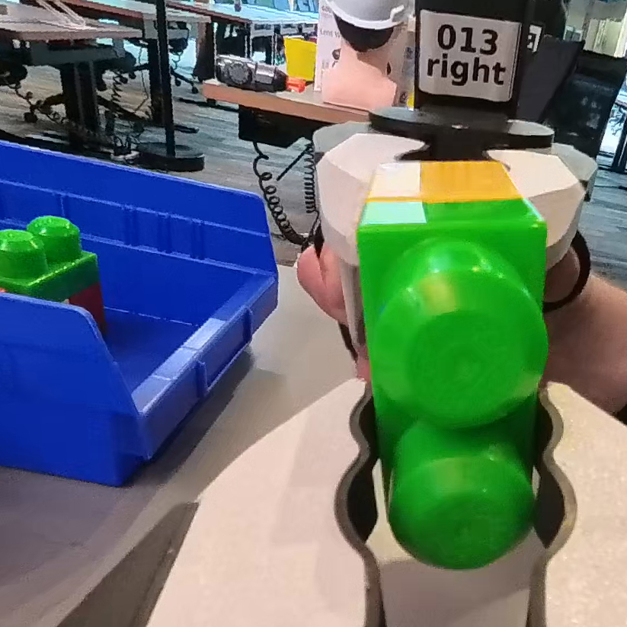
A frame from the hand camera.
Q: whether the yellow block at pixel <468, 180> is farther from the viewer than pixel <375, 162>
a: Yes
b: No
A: b: No
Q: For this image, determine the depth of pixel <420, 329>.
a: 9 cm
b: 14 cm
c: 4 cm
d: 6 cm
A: a: 9 cm
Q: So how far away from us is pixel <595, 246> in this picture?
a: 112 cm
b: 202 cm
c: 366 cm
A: c: 366 cm
